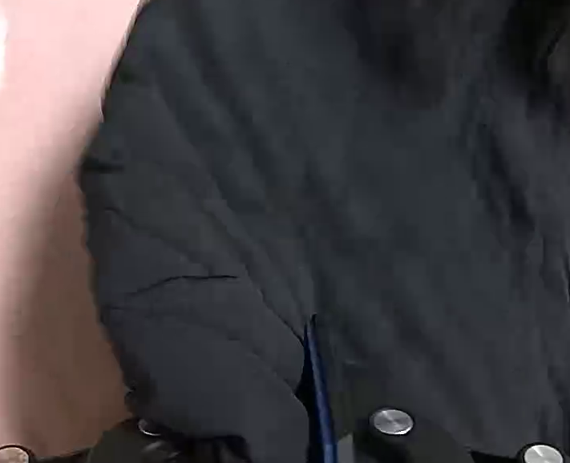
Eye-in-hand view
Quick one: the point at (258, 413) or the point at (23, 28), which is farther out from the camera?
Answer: the point at (23, 28)
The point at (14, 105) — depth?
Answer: 0.180 m
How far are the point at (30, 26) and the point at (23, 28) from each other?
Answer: 0.004 m
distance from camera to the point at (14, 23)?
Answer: 0.193 m
